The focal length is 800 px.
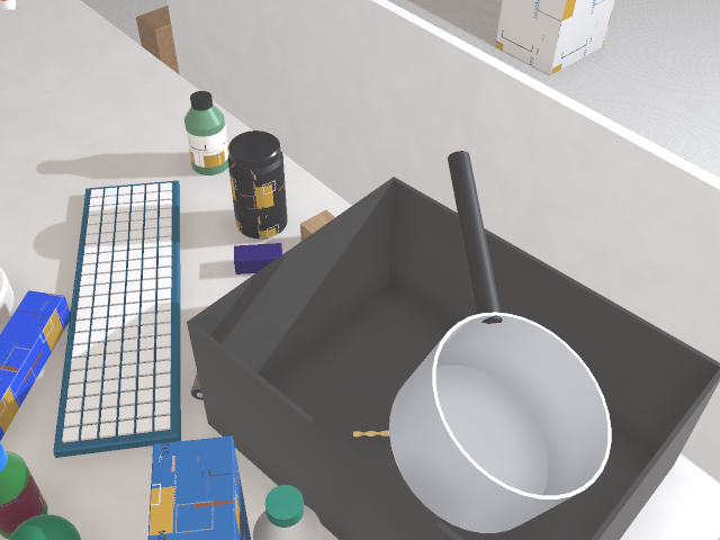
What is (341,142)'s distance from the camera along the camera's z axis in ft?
5.39

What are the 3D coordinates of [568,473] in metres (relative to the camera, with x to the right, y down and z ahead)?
(0.186, 0.181, 0.716)

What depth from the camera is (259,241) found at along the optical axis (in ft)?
3.56

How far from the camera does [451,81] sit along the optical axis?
1.30 metres

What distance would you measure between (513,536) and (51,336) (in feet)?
1.85

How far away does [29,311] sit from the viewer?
94.0cm

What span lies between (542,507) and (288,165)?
0.70m

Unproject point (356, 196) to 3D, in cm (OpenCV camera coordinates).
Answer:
(-0.8, -15.6, 170.0)

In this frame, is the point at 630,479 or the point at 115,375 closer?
the point at 630,479

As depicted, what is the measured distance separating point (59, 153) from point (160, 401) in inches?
20.38

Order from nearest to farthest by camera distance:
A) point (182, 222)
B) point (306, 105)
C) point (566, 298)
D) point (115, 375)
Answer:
point (566, 298) → point (115, 375) → point (182, 222) → point (306, 105)

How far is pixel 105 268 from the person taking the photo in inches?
40.23

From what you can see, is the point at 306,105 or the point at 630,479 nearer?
the point at 630,479

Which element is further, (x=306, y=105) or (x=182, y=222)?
(x=306, y=105)

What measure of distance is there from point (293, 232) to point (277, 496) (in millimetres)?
520

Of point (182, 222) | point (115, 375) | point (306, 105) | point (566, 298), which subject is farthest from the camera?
point (306, 105)

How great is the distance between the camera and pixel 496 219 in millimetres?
1383

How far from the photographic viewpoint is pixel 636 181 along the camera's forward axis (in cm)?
111.5

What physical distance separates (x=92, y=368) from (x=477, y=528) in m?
0.47

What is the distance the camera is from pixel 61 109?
51.00 inches

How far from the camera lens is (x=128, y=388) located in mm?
891

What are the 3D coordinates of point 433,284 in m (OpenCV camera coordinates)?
(0.089, 0.017, 0.966)

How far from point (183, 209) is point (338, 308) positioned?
30.5 centimetres
